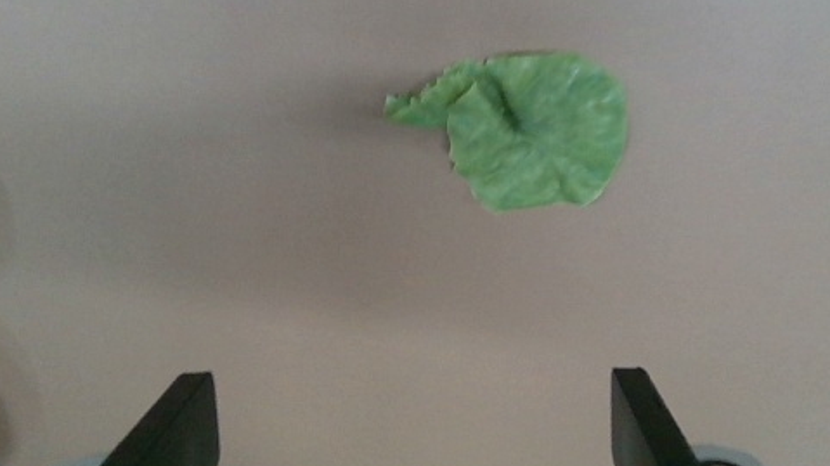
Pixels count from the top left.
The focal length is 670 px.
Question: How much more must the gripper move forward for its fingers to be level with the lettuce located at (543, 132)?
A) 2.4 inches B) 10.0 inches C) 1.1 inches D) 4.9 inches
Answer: B) 10.0 inches

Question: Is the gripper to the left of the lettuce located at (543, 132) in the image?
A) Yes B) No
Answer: A) Yes

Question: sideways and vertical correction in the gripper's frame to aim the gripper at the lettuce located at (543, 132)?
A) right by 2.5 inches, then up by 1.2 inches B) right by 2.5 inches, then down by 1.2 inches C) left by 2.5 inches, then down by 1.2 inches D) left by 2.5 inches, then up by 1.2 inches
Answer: A) right by 2.5 inches, then up by 1.2 inches

